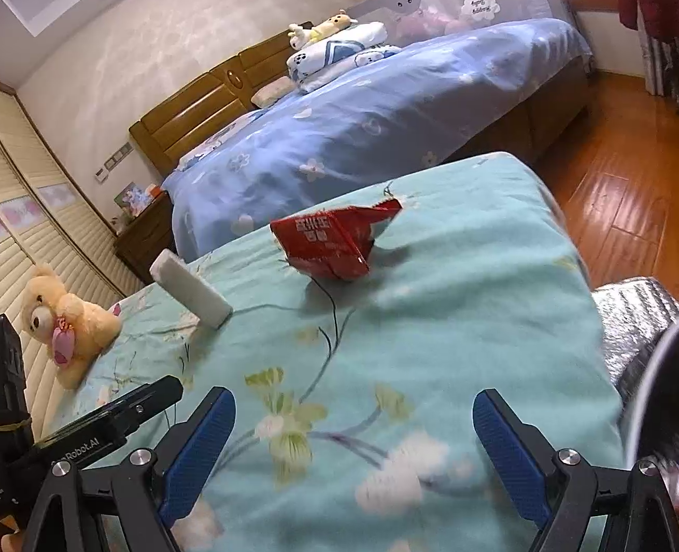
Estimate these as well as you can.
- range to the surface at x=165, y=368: 28.5 cm
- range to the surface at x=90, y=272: 134.7 cm
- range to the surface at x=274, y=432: 16.7 cm
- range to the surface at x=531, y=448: 6.9 cm
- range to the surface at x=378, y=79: 59.2 cm
